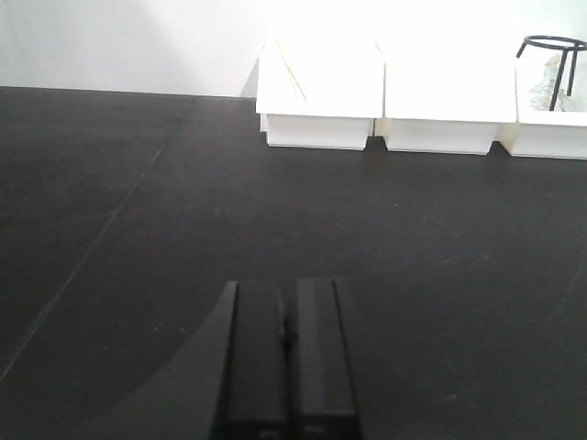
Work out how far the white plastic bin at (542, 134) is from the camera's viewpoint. 564 mm.
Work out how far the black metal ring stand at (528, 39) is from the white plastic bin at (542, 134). 150 mm.
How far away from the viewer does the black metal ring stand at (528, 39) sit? 623 mm.
